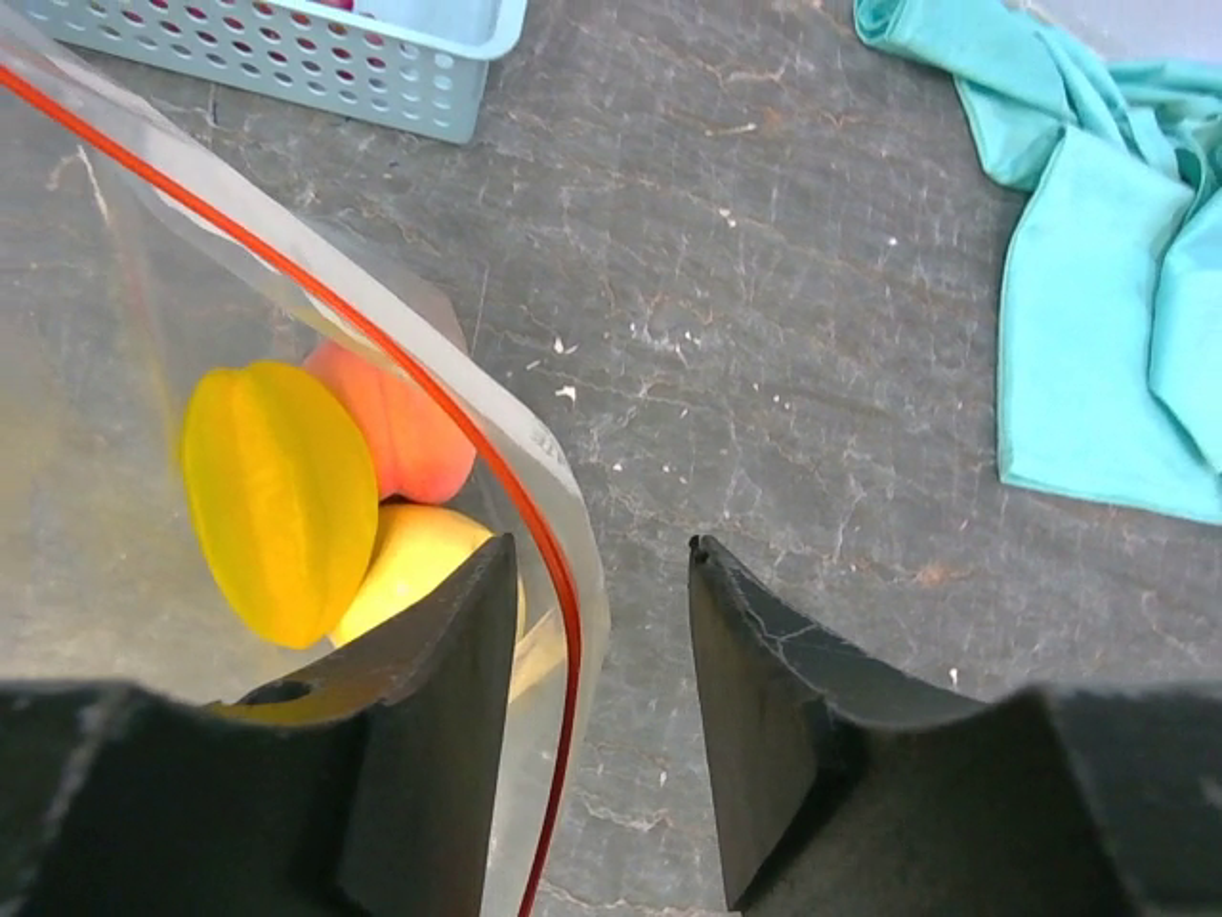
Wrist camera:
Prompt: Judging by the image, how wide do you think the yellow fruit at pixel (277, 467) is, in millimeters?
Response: 59 mm

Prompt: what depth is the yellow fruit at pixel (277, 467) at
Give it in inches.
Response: 8.9 in

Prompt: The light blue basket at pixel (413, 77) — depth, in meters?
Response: 0.331 m

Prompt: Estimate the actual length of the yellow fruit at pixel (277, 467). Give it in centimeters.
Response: 9.6 cm

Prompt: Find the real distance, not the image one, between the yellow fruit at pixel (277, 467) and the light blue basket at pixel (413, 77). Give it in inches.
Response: 8.0 in

